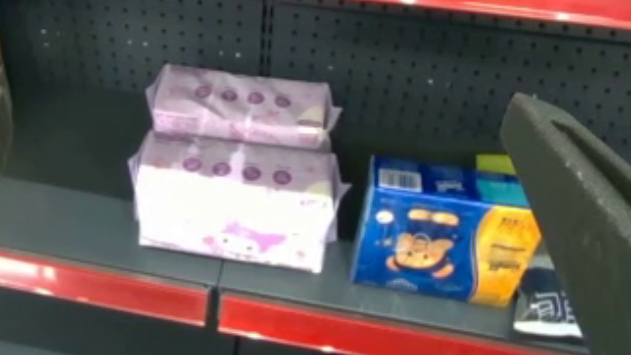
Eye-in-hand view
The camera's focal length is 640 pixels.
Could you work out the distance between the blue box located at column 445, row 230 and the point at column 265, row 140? about 21.1 centimeters
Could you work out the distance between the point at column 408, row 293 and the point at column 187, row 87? about 33.0 centimeters
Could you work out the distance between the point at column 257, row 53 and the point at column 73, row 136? about 25.4 centimeters
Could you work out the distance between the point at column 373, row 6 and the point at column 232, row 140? about 22.7 centimeters
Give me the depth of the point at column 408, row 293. about 69.4 centimeters
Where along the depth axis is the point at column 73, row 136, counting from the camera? about 77.1 centimeters
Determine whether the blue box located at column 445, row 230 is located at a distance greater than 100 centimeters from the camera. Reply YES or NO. NO
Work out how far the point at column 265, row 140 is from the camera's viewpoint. about 71.0 centimeters
